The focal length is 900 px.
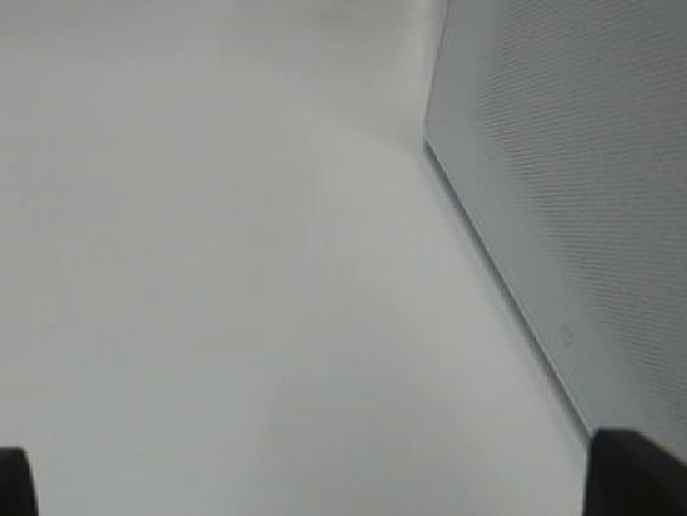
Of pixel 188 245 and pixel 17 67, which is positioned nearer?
pixel 188 245

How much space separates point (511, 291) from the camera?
18.83 inches

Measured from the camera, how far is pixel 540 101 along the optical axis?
41.6cm

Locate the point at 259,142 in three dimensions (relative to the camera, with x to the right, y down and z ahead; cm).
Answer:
(-5.0, -7.0, 54.8)

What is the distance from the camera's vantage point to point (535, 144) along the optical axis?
427mm

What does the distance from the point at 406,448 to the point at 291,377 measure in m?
0.066

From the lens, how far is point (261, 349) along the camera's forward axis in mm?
444

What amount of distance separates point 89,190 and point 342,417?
0.668 ft

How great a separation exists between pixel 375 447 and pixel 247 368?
74 millimetres

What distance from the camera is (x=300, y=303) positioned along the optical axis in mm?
465

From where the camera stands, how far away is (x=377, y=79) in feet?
1.954

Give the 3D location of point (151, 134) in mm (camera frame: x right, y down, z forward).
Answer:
(-116, -74, 545)

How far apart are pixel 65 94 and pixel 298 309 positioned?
0.222 metres

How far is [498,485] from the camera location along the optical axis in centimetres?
40.2

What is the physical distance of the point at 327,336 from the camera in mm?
452

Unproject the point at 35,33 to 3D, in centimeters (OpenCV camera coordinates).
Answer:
(-20.5, -14.9, 60.5)

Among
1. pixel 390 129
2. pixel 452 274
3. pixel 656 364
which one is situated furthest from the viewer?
pixel 390 129

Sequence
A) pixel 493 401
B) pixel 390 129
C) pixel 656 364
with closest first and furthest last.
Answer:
pixel 656 364
pixel 493 401
pixel 390 129

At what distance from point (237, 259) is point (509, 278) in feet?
0.473

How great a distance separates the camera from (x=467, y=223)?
1.684 feet

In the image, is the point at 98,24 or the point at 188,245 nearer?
the point at 188,245

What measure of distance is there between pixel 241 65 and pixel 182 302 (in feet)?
0.666
